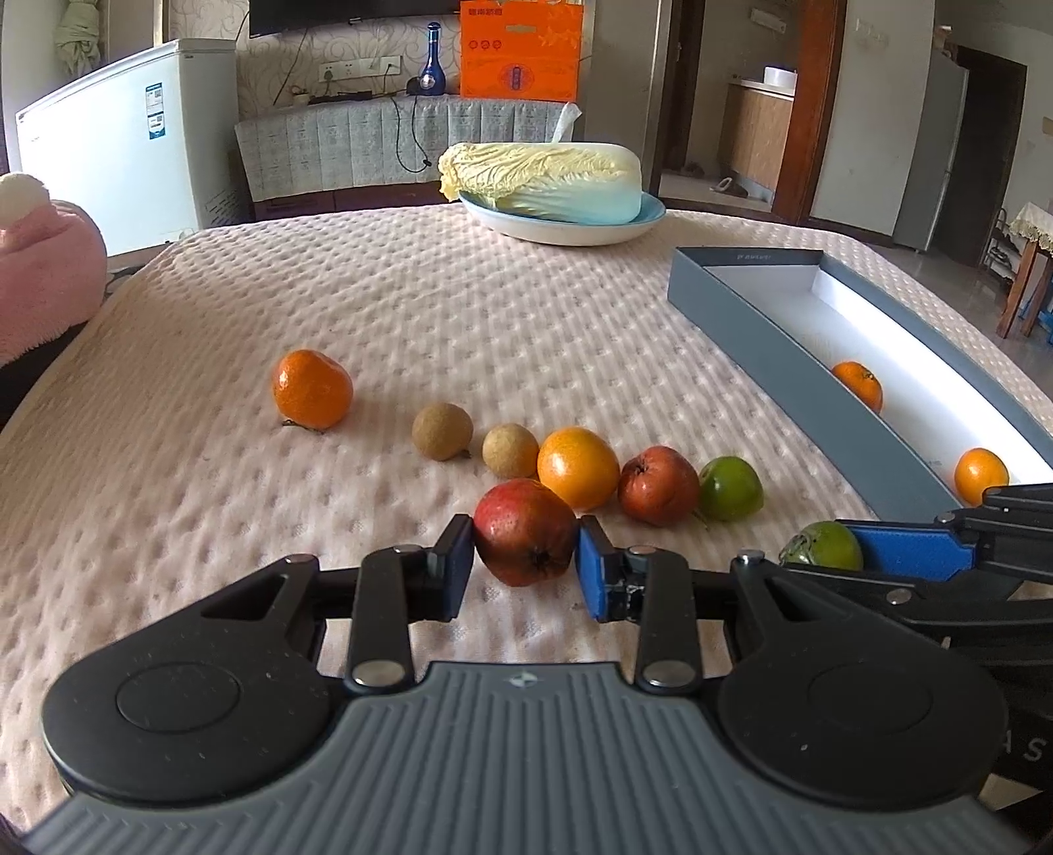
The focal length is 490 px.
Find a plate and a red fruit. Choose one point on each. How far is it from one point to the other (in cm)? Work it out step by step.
Plate: at (520, 227), depth ≈ 39.5 cm
Red fruit: at (524, 527), depth ≈ 14.2 cm
Gap in the image plane ≈ 19.0 cm
Depth gap = 39.5 − 14.2 = 25.3 cm
Total distance = √(gap in the image plane² + depth gap²) = √(19.0² + 25.3²) = 31.6 cm
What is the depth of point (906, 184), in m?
2.185
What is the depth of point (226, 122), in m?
1.389
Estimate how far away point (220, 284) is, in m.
0.346
